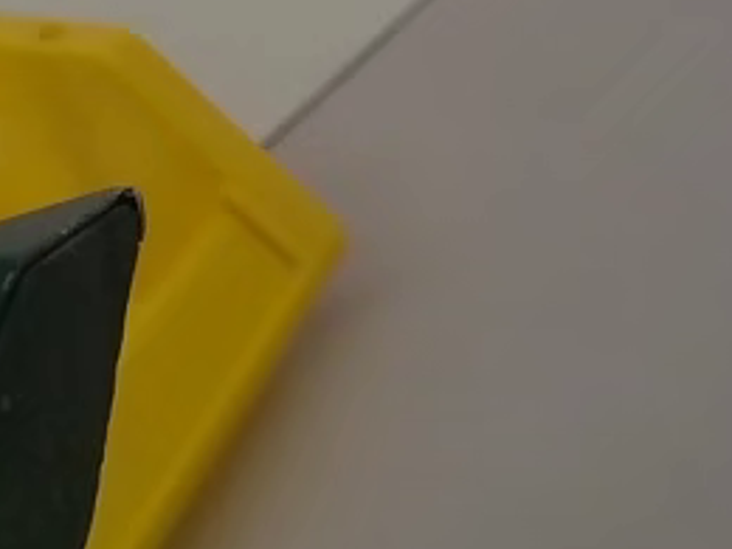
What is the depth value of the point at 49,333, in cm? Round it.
8cm
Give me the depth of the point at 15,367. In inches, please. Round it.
3in
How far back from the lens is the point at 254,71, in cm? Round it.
34cm
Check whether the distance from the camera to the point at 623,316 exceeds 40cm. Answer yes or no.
no
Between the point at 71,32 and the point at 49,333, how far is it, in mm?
158mm
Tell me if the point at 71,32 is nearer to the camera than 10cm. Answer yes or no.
no
